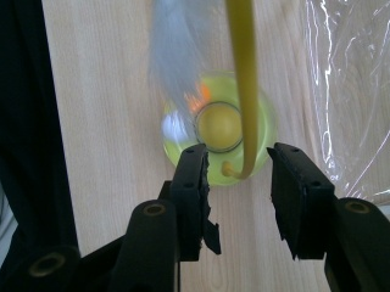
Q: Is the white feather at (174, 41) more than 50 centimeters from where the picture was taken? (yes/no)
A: no
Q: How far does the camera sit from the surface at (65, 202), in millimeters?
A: Seen from the camera, the surface at (65, 202) lies at a depth of 294 millimeters.
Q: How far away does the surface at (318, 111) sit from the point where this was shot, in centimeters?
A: The distance from the camera to the surface at (318, 111) is 25.0 centimeters.
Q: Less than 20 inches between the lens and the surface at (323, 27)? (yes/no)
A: yes
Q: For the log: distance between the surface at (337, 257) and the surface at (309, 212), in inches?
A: The surface at (337, 257) and the surface at (309, 212) sit about 0.5 inches from each other.
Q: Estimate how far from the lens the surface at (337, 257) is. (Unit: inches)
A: The surface at (337, 257) appears at a camera distance of 2.6 inches.
